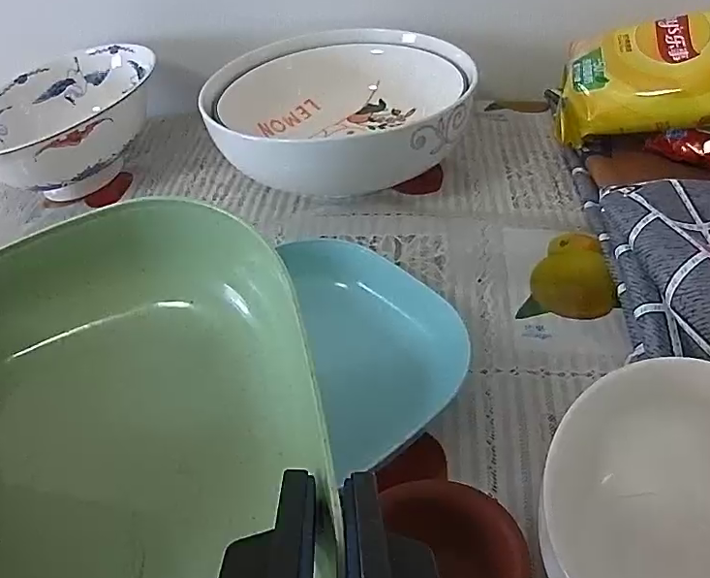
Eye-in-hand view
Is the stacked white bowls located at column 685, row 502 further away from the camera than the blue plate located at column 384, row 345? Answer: No
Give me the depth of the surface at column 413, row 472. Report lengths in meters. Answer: 0.259m
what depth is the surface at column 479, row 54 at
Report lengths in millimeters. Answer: 500mm
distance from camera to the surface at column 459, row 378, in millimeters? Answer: 260mm
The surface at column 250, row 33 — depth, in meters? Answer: 0.499m
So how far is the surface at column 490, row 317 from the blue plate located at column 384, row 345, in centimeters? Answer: 6.2cm
